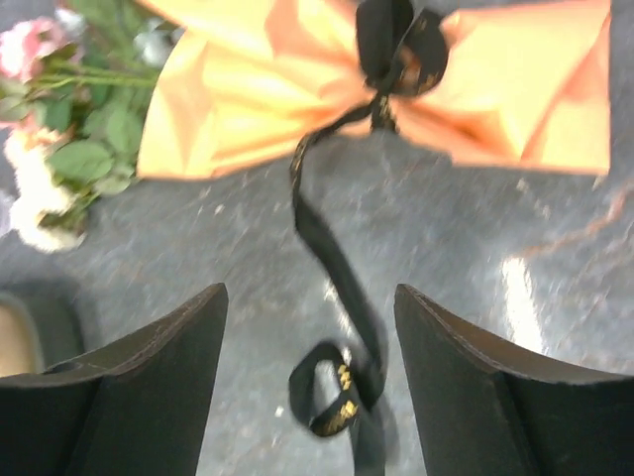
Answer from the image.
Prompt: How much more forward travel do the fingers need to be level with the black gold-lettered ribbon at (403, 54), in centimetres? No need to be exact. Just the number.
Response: 17

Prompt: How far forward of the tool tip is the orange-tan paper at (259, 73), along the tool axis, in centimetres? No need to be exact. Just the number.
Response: 21

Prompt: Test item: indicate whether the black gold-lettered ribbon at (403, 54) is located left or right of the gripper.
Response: right

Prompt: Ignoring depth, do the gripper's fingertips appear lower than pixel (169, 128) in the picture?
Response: yes

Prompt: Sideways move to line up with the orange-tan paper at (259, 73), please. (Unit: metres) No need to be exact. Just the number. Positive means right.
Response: -0.04

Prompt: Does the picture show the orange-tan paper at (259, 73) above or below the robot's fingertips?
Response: above

